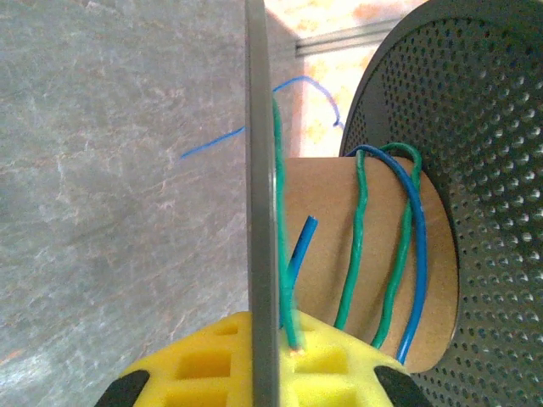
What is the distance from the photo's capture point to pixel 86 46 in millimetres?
352

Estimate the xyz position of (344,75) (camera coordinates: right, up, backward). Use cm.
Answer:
(17.6, 29.4, -75.6)

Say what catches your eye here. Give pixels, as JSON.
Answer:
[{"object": "cardboard core", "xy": [327, 212]}]

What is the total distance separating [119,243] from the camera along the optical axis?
0.40 meters

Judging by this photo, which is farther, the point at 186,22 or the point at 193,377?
the point at 186,22

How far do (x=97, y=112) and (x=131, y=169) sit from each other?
0.07 meters

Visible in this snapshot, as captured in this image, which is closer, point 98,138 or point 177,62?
point 98,138

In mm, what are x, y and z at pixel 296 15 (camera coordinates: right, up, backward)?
(59, 382, -670)

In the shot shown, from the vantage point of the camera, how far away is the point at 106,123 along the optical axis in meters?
0.38

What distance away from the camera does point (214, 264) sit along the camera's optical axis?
0.56 m

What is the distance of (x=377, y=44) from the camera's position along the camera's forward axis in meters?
0.70

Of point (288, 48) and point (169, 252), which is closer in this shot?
point (169, 252)

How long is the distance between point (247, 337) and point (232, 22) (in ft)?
1.93

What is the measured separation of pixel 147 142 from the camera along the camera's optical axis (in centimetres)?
42.7

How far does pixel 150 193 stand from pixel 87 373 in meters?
0.22

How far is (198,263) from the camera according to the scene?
528 millimetres

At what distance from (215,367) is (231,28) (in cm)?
58.5

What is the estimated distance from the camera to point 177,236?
19.05 inches
